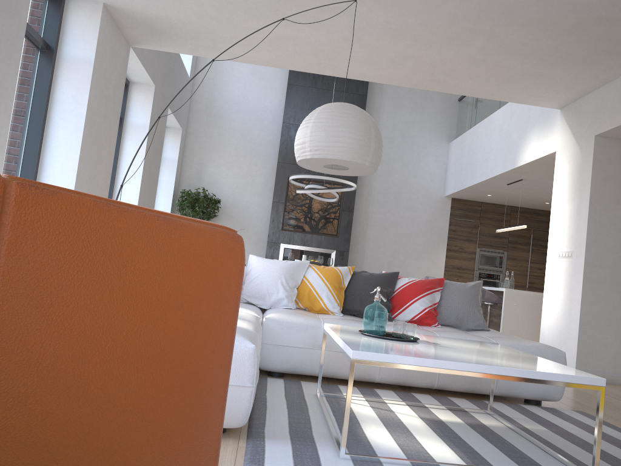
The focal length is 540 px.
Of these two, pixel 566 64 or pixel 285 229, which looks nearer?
pixel 566 64

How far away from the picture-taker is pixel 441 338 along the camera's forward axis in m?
3.18

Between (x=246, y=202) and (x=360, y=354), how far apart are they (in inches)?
316

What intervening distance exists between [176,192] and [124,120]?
104 inches

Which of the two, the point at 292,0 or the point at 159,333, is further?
the point at 292,0

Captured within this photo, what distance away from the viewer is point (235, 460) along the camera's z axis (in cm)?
204

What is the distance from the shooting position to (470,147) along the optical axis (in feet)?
30.2

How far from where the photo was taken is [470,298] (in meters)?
4.48

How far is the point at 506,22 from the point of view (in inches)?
177

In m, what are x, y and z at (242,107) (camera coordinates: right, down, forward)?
(-1.29, -2.36, 10.15)

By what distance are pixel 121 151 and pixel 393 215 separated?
516 cm

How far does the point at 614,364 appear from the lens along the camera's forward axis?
542cm

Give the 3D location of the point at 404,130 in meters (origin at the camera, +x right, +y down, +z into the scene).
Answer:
(1.82, -1.98, 10.36)

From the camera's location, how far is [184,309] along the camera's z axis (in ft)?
2.43

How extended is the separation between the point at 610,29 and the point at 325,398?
12.3 feet

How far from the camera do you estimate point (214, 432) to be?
83 centimetres

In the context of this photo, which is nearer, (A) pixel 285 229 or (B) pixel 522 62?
(B) pixel 522 62

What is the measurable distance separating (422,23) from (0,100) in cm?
335

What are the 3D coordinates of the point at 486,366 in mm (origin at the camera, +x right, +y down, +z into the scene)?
(732, 556, 2234)

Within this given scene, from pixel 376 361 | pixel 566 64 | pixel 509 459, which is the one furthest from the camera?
pixel 566 64

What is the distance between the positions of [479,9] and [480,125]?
4.77 metres

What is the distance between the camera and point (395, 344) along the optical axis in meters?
2.58

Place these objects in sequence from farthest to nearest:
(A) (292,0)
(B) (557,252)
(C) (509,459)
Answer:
1. (B) (557,252)
2. (A) (292,0)
3. (C) (509,459)
